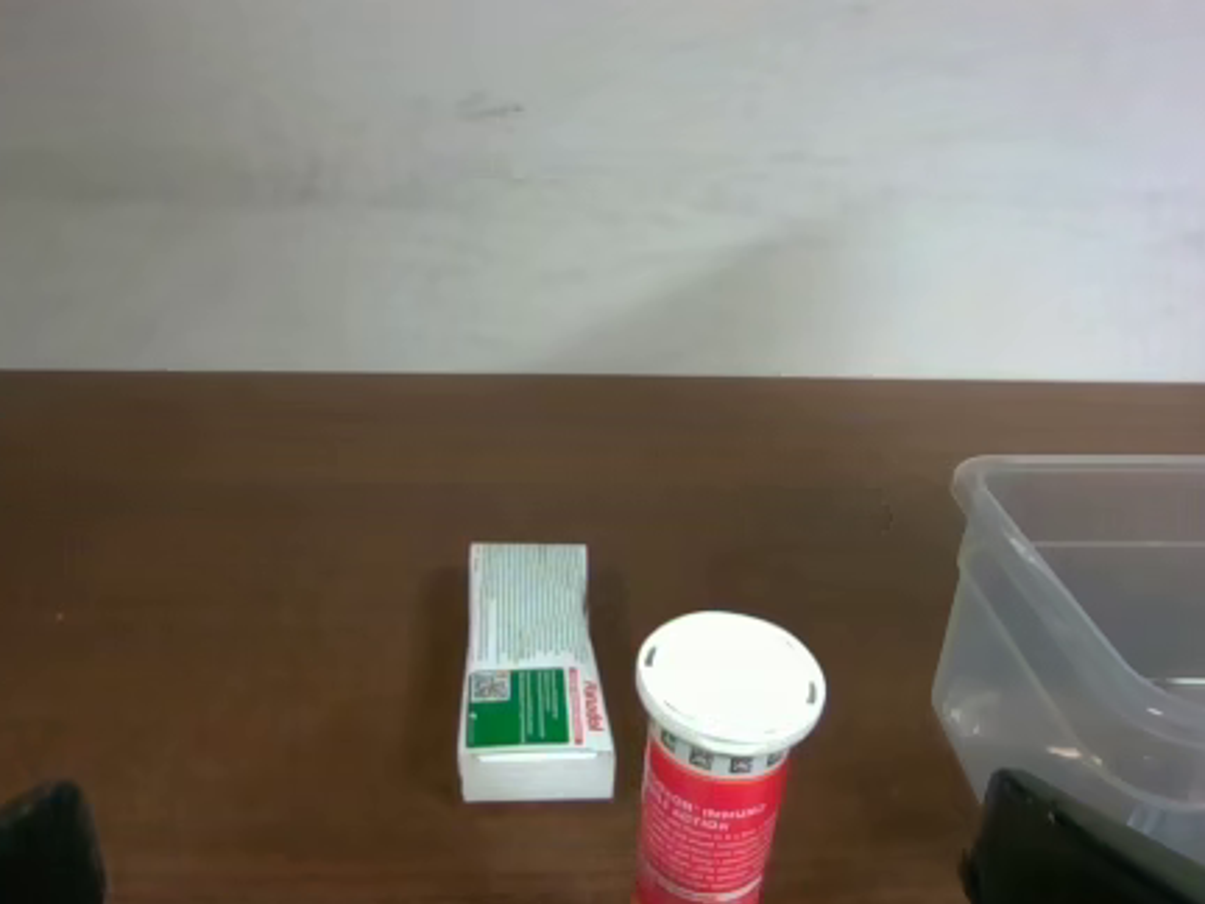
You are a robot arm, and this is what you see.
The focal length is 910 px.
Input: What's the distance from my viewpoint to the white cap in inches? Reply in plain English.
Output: The depth is 6.4 inches.
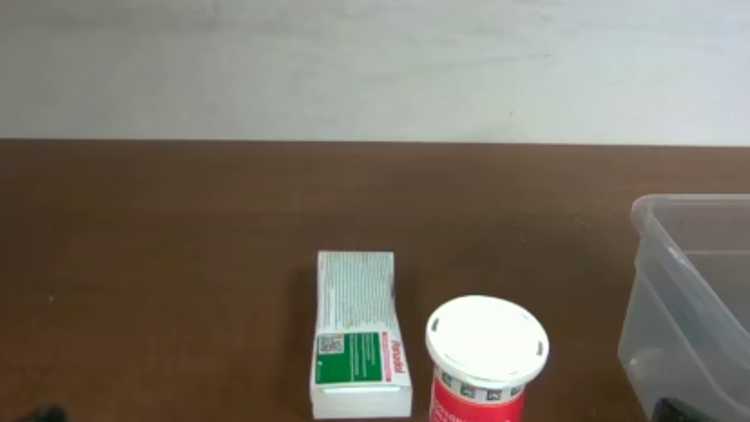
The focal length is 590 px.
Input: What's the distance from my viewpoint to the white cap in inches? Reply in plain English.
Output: The depth is 6.4 inches.
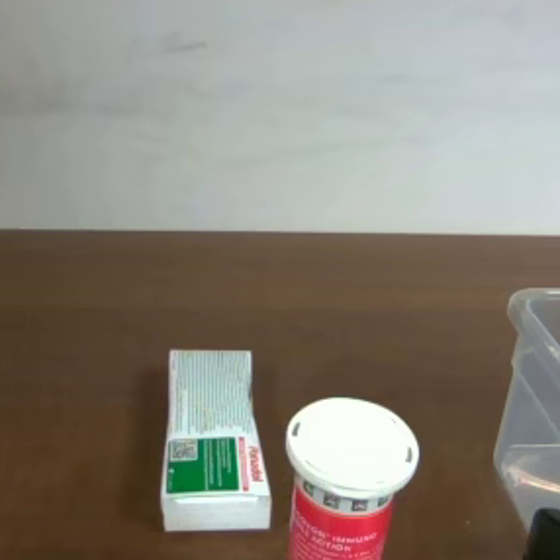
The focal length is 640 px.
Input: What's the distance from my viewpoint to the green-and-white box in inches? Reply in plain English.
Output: The depth is 11.6 inches.
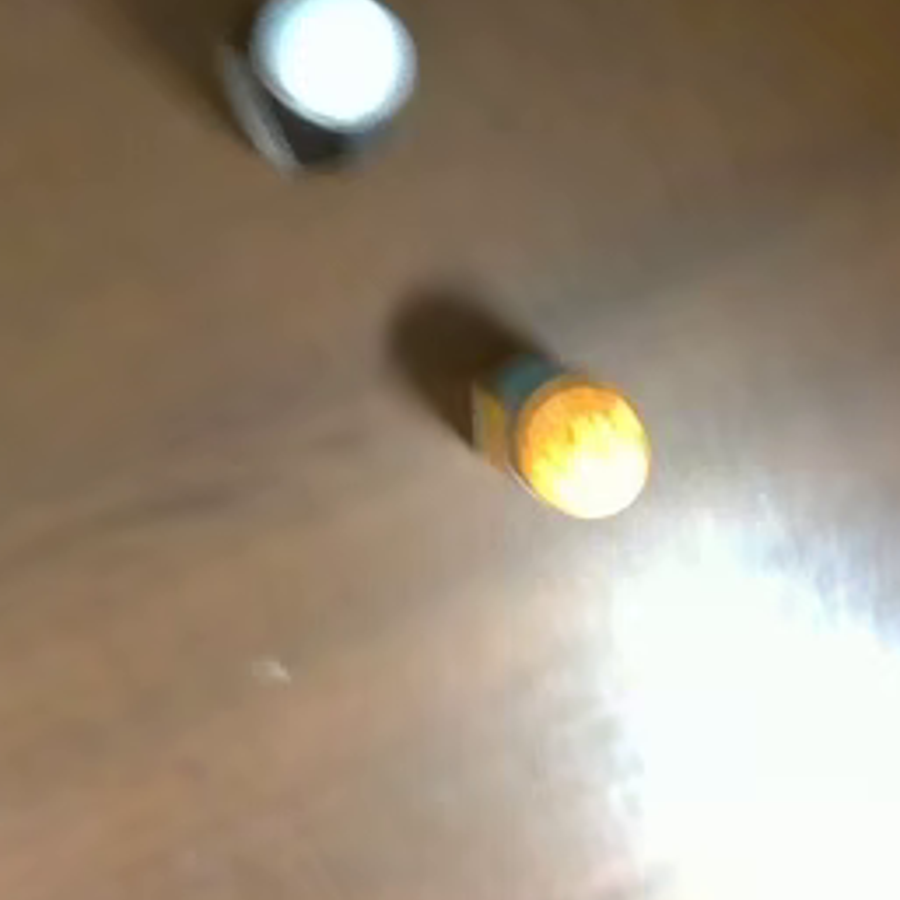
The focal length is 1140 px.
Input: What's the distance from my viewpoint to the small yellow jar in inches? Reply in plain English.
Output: The depth is 13.1 inches.
